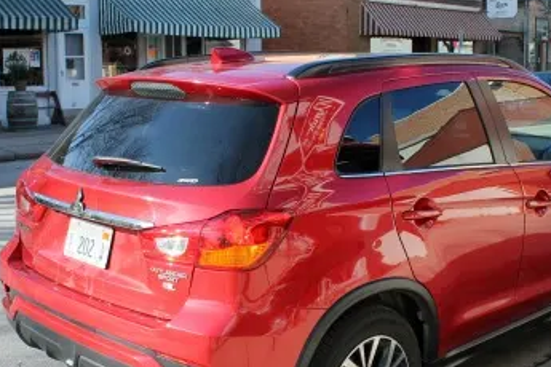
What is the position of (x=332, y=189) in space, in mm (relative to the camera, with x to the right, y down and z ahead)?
(226, 22, 3374)

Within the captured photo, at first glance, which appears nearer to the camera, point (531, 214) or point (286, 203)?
point (286, 203)

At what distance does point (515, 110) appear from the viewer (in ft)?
14.8

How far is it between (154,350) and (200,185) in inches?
25.2

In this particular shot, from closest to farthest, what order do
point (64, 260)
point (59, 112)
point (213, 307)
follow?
point (213, 307) → point (64, 260) → point (59, 112)

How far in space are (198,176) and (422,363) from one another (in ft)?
4.61

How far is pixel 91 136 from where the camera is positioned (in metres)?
3.97

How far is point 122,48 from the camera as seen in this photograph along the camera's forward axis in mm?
24166

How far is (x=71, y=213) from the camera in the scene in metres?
3.71

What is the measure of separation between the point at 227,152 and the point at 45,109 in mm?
19791

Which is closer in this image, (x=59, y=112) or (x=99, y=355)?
(x=99, y=355)

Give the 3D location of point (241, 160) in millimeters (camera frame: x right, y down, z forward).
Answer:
(-128, -88, 3301)

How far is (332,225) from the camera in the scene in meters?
3.31

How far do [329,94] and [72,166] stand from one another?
4.00 feet

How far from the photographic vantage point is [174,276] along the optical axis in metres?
3.24

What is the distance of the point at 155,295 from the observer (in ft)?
10.9

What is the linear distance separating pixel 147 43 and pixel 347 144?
21.7 metres

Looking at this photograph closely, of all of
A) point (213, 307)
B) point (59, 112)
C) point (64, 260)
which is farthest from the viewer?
point (59, 112)

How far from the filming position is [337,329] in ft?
11.1

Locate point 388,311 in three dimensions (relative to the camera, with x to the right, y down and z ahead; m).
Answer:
(0.47, 0.54, 3.58)

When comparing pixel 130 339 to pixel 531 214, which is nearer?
pixel 130 339

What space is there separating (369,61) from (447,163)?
0.61 metres

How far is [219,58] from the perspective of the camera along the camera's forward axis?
3.97m
